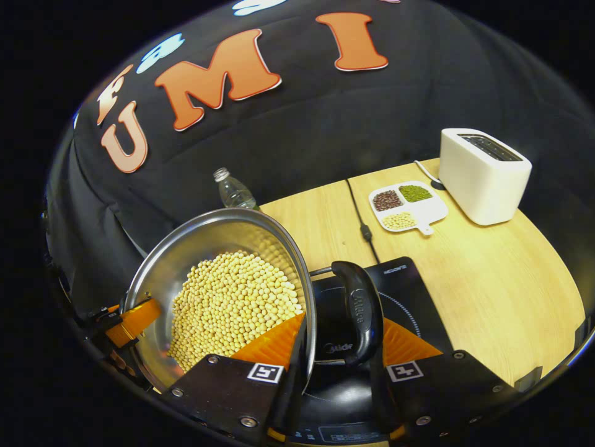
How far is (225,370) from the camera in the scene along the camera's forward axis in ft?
0.193

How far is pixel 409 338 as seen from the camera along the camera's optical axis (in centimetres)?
8.1

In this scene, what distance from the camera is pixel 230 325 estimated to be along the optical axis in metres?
0.180

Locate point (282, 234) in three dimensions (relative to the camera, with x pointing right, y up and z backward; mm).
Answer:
(-12, -9, -164)

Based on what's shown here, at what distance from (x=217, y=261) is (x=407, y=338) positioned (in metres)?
0.236

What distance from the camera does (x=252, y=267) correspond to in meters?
0.224

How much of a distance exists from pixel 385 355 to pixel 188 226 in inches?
10.30

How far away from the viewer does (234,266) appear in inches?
9.23

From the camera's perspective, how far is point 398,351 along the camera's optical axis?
0.235 ft

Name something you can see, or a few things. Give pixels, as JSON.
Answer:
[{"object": "table", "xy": [492, 279]}]

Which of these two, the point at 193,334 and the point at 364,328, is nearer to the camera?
the point at 364,328

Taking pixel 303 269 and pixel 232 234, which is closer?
pixel 303 269

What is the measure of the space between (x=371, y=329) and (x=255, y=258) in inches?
6.60

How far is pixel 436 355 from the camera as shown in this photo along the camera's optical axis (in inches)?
2.15

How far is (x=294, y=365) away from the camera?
0.072 m

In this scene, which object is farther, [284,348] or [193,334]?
[193,334]

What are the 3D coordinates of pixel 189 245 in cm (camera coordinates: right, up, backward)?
(-14.9, -2.9, -25.0)

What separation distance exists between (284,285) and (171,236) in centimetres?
17.8
